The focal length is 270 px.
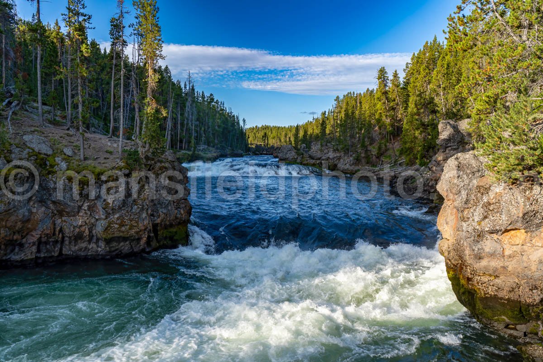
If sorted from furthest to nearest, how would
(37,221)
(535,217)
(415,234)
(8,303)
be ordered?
(415,234) > (37,221) > (8,303) > (535,217)

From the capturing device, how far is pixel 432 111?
45033mm

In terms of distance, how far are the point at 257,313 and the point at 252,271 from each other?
3.86 meters

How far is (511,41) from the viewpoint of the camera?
37.1 feet

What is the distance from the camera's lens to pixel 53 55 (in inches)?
1593

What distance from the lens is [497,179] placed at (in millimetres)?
9529

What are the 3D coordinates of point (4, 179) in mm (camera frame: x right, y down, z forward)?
(-12843, -64, 13153)

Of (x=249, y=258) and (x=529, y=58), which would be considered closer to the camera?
(x=529, y=58)

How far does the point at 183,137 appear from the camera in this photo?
6971 cm

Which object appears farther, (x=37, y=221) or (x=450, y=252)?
(x=37, y=221)

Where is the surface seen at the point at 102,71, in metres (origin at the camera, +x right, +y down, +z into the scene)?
(-35.33, -22.86, 57.19)

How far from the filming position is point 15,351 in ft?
27.1

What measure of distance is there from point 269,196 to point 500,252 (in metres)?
24.5

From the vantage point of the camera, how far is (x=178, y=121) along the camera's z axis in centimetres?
6140

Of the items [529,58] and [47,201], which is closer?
[529,58]

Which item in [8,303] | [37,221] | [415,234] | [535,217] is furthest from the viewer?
[415,234]

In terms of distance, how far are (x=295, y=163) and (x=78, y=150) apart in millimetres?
64325

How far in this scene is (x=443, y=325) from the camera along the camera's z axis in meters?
9.90

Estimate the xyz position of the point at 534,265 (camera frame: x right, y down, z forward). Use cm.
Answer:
(836, 268, 867)

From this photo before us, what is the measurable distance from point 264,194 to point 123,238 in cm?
2055

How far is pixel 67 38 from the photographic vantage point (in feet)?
75.6

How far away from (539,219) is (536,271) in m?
1.64

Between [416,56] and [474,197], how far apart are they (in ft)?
223
